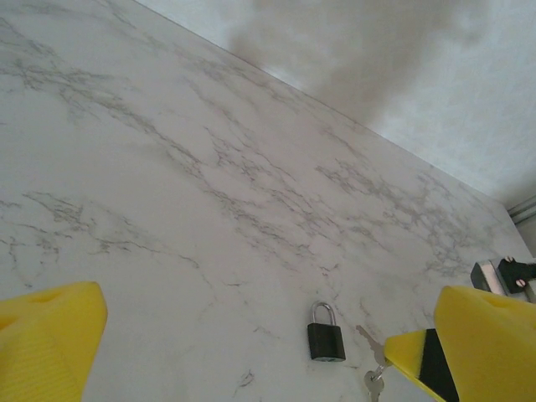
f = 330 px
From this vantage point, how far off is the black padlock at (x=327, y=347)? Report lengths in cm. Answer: Roughly 27.1 centimeters
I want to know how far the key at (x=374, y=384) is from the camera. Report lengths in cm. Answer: Roughly 28.8 centimeters
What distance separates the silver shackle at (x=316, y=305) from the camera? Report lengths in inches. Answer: Roughly 11.8 inches
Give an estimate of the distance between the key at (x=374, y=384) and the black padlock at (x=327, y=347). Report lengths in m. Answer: Roughly 0.064 meters
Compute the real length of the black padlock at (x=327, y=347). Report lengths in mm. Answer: Roughly 53 millimeters
